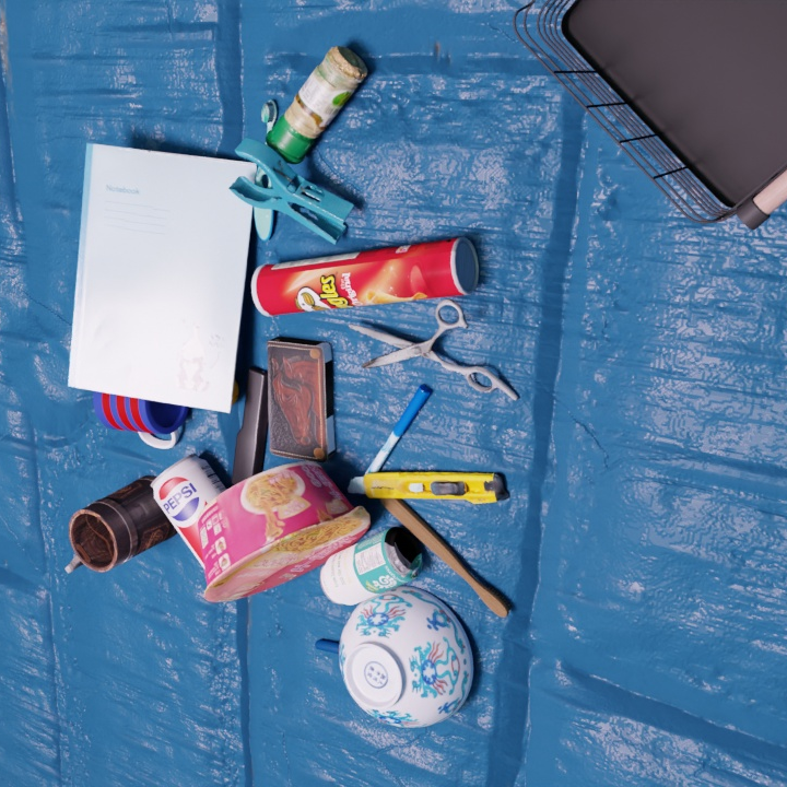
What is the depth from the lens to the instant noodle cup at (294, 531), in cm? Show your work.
Edge pixels: (204, 591), (369, 513)
True size parallel to the image plane ~ 18.1 cm
Apparent size = sqrt((369 - 204)**2 + (591 - 513)**2) = 183 px
Focal length ~ 1000 px
Distance = focal length * true size / apparent size = 1000 * 18.1 / 183 = 98.9 cm
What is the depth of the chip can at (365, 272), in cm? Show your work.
Edge pixels: (251, 296), (478, 263)
True size parallel to the image plane ~ 21.1 cm
Apparent size = sqrt((478 - 251)**2 + (296 - 263)**2) = 229 px
Distance = focal length * true size / apparent size = 1000 * 21.1 / 229 = 92.1 cm
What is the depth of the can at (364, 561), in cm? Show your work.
Edge pixels: (321, 587), (421, 545)
True size parallel to the image plane ~ 10.9 cm
Apparent size = sqrt((421 - 321)**2 + (587 - 545)**2) = 108 px
Distance = focal length * true size / apparent size = 1000 * 10.9 / 108 = 100.9 cm
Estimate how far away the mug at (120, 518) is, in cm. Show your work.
Edge pixels: (65, 571), (167, 518)
True size parallel to the image plane ~ 13.2 cm
Apparent size = sqrt((167 - 65)**2 + (571 - 518)**2) = 115 px
Distance = focal length * true size / apparent size = 1000 * 13.2 / 115 = 114.8 cm
